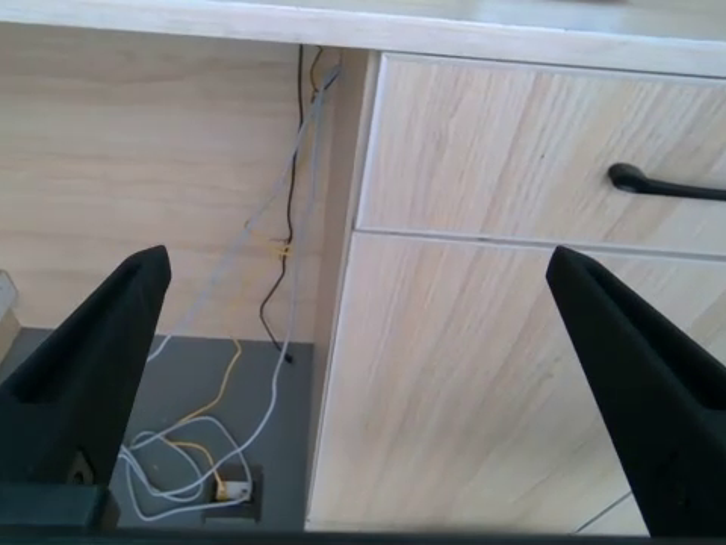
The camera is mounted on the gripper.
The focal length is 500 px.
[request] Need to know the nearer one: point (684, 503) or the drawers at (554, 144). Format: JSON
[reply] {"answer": "point (684, 503)"}
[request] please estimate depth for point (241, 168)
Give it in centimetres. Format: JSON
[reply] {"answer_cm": 91.6}
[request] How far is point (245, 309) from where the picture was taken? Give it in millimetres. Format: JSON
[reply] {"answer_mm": 1183}
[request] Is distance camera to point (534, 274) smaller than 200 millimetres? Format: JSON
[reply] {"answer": false}
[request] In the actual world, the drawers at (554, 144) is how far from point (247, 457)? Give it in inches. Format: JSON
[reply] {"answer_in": 37.4}
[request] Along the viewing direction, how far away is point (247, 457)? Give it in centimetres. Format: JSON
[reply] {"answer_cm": 107.1}
